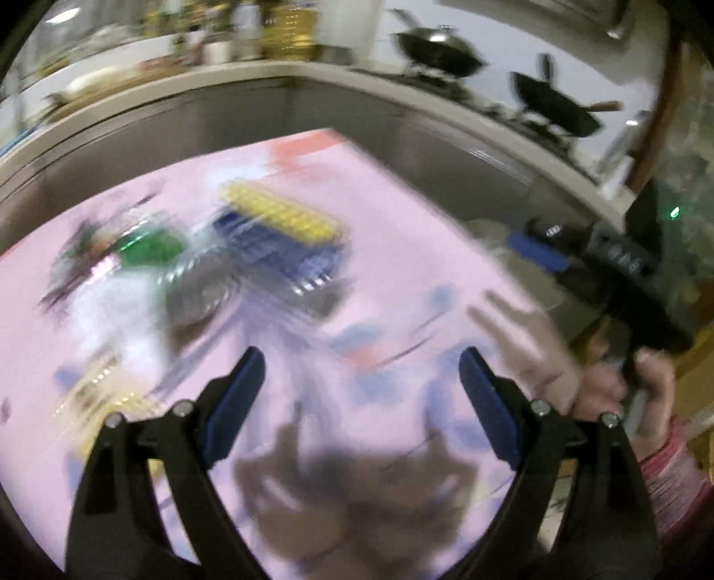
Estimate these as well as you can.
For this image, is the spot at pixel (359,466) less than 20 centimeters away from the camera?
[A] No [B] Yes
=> B
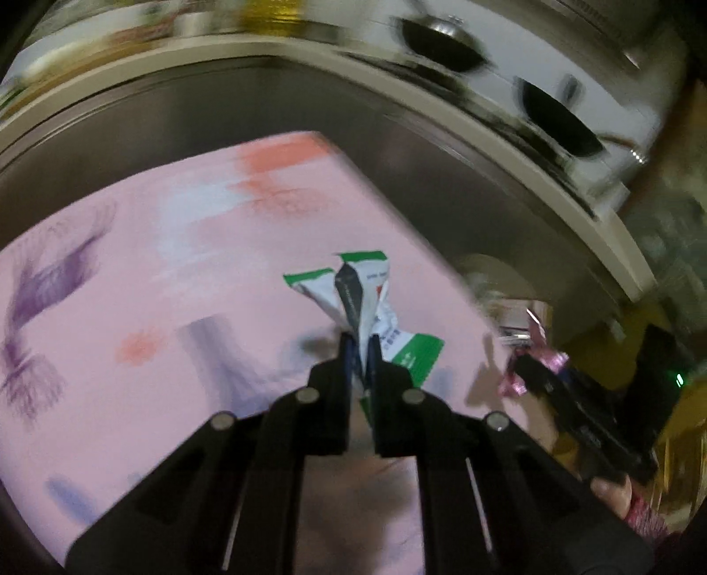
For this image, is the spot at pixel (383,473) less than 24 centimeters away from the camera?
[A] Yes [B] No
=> A
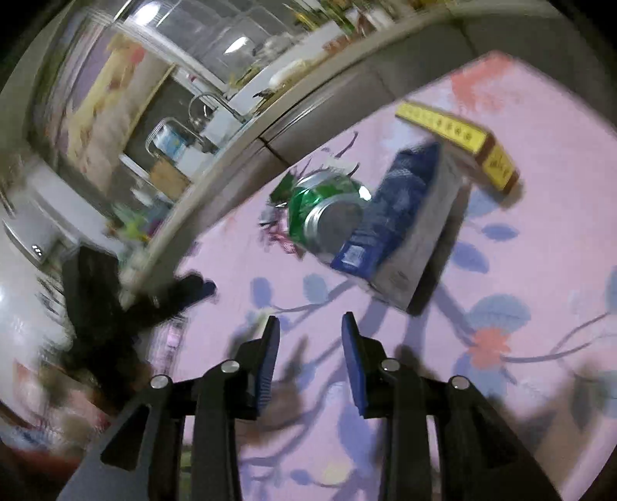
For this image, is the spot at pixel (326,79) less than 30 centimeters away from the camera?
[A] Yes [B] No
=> B
